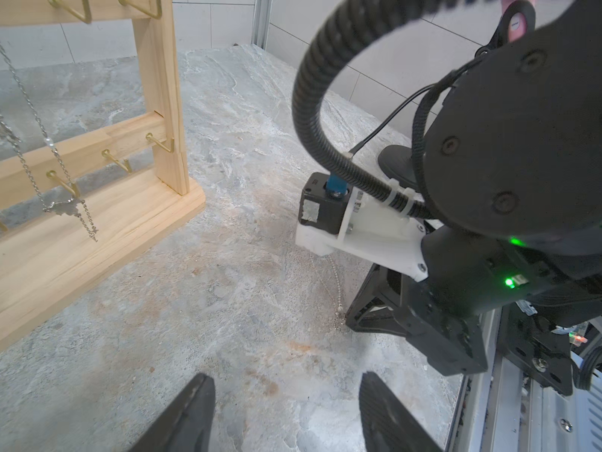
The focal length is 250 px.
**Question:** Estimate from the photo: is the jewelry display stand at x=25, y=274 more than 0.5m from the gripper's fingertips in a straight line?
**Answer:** no

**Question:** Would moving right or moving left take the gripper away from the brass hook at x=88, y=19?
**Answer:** right

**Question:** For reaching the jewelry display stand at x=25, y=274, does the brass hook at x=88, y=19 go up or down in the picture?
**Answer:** down

